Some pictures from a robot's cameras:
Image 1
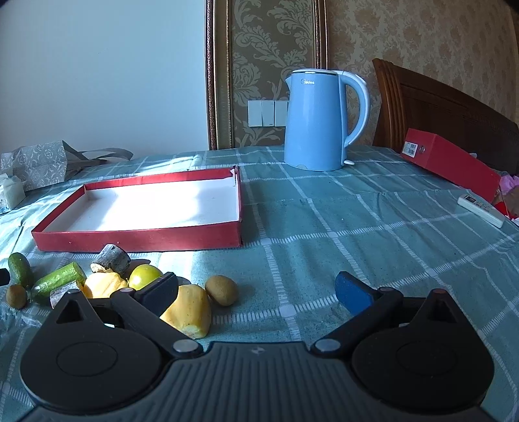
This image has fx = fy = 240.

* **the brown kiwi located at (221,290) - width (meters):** 0.031
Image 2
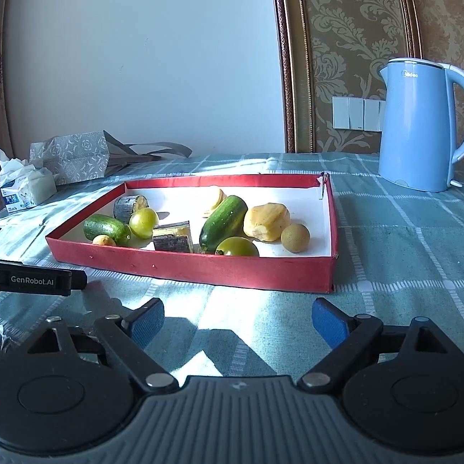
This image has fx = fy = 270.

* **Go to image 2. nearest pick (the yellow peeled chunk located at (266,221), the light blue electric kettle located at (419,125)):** yellow peeled chunk
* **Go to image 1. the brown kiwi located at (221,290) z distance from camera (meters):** 0.199
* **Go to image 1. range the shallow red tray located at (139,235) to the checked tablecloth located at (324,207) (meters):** 0.270
